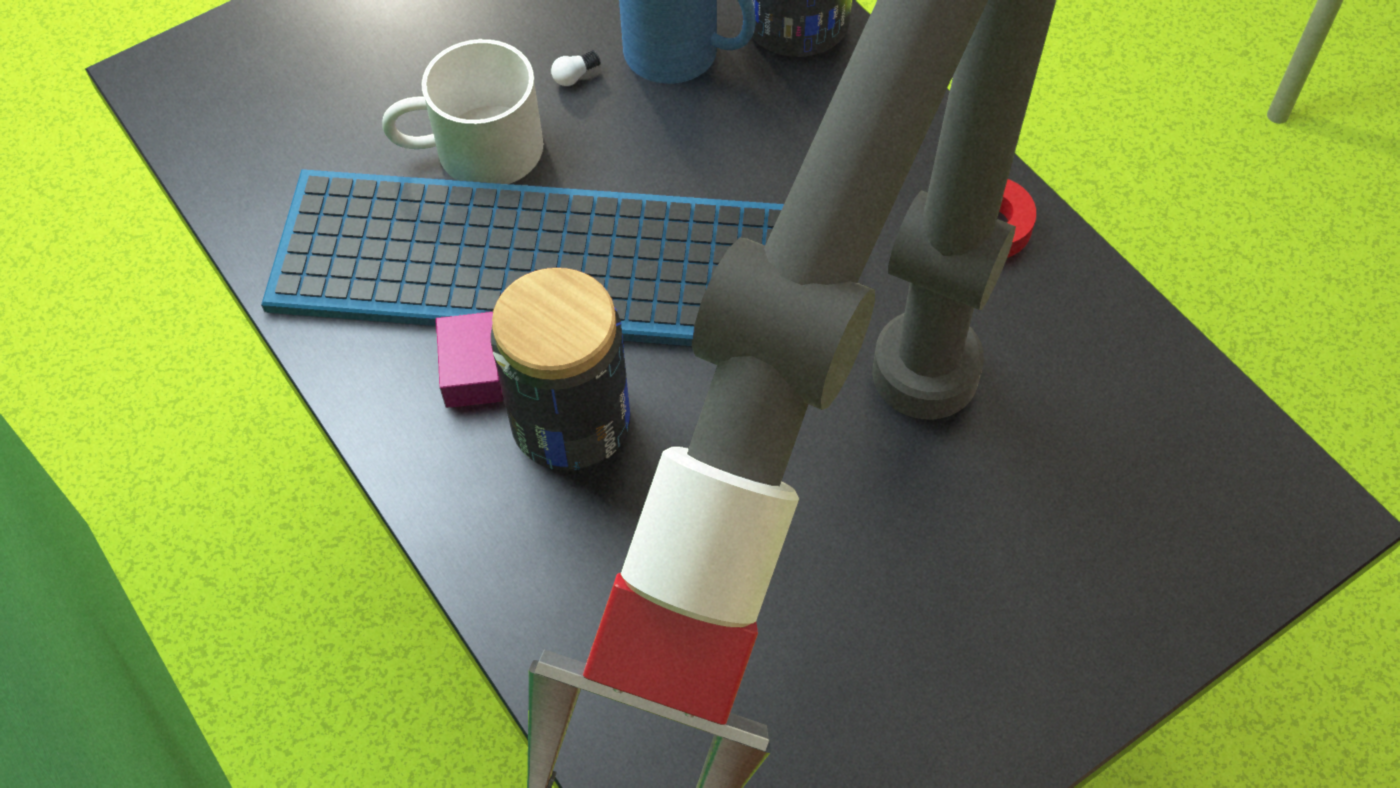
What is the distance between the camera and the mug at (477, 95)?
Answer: 125.2 cm
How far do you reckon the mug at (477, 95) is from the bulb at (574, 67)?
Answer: 8.2 cm
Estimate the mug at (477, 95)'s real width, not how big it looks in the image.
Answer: 10.5 cm
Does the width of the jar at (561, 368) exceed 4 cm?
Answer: yes
